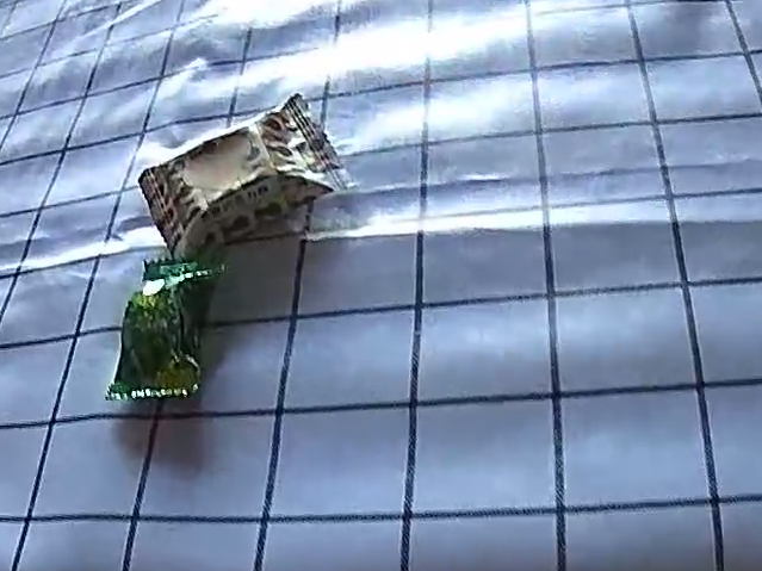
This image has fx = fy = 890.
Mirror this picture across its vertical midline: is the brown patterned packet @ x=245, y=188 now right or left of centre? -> Right
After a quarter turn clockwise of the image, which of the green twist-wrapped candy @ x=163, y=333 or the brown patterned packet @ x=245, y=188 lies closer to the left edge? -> The green twist-wrapped candy
